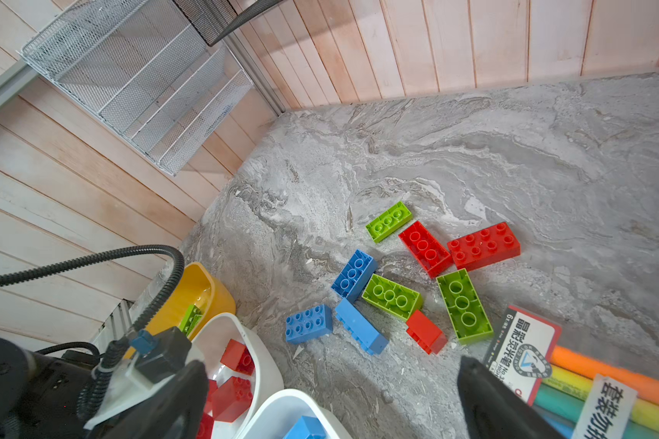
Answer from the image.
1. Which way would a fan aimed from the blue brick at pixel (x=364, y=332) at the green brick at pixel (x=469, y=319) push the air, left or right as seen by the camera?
right
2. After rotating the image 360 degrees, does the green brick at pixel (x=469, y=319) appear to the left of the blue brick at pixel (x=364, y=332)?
no
